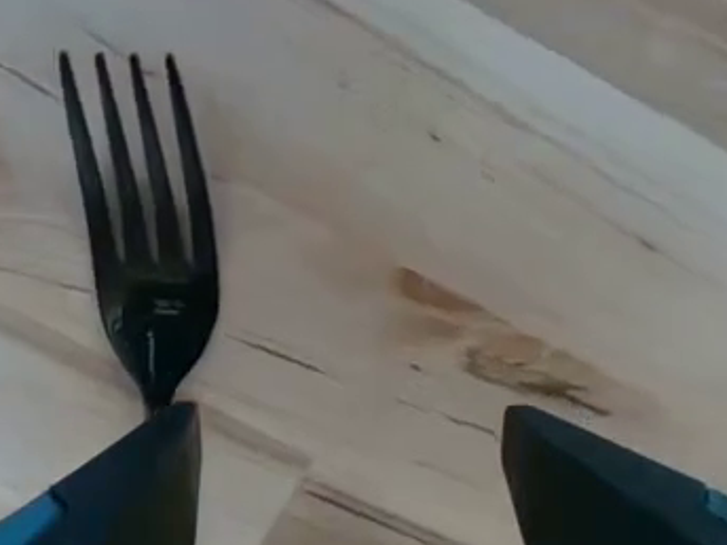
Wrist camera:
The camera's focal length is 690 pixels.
Are the gripper fingertips closer than 0.1 meters to the tines near (140, 229)? Answer in JSON. Answer: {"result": true}
